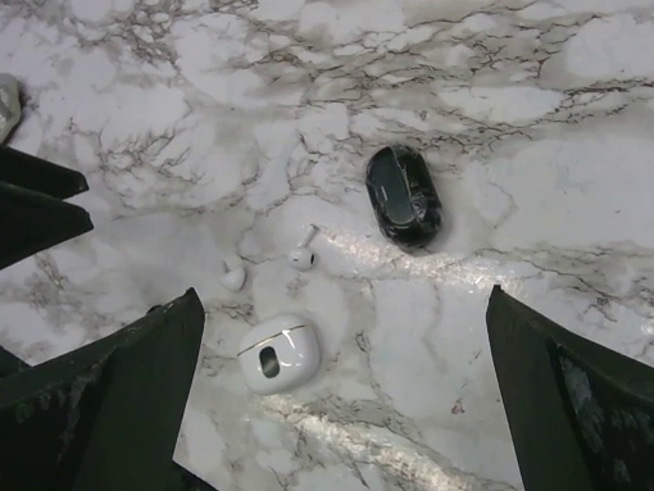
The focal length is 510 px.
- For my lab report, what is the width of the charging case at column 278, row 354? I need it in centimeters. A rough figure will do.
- About 5 cm
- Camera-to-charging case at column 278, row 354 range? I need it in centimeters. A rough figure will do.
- About 30 cm
